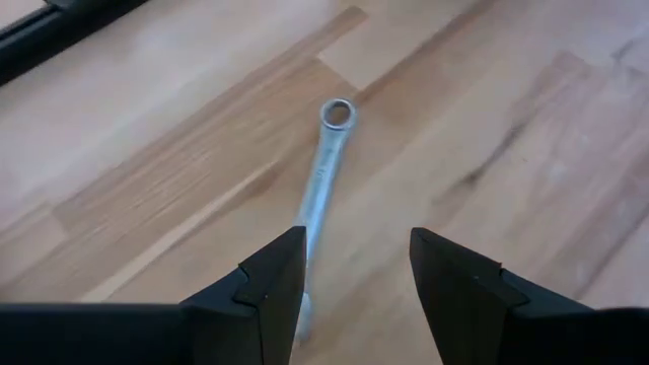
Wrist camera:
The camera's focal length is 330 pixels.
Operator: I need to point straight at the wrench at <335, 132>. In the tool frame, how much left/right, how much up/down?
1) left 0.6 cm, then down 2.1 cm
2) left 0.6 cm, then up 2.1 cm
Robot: 2) left 0.6 cm, then up 2.1 cm
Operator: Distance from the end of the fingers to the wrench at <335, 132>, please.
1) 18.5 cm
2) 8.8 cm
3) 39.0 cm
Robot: 2) 8.8 cm
